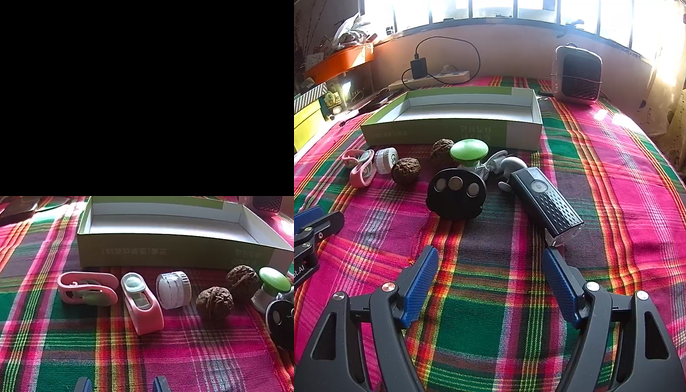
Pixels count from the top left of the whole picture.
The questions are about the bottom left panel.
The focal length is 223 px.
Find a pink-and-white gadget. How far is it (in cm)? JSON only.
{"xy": [142, 303], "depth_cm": 14.6}
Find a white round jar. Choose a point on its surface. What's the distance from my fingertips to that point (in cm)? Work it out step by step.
Where the fingertips would meet: pixel (121, 385), depth: about 13.1 cm
White round jar: pixel (172, 290), depth: about 15.5 cm
Ahead = object depth - fingertip depth = 15.5 - 13.1 = 2.4 cm
Right of the fingertips: about 3.7 cm
Down from the fingertips: about -6.1 cm
Straight-line distance = sqrt(ahead^2 + right^2 + down^2) = sqrt(2.4^2 + 3.7^2 + (-6.1)^2) = 7.5 cm
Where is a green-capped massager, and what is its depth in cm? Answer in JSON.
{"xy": [274, 283], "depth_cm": 15.2}
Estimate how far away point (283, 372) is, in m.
0.130
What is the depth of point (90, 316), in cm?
16.7
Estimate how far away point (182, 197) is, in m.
0.280
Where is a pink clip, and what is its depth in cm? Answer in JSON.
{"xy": [86, 289], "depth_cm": 16.7}
